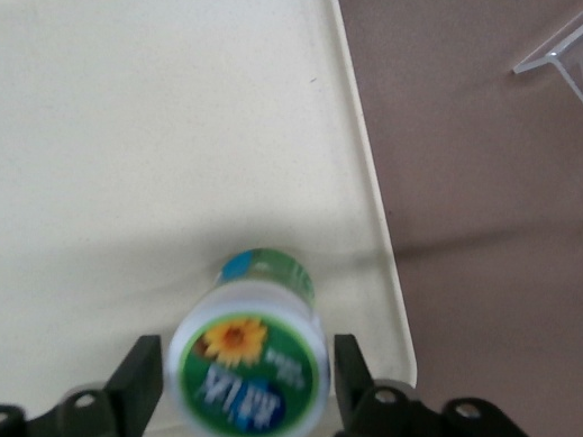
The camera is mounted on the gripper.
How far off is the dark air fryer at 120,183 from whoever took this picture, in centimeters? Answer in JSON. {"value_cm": null}
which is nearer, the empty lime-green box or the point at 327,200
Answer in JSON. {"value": null}
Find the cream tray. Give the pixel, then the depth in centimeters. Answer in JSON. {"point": [138, 98], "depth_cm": 21}
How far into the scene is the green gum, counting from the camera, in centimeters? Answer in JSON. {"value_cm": 13}
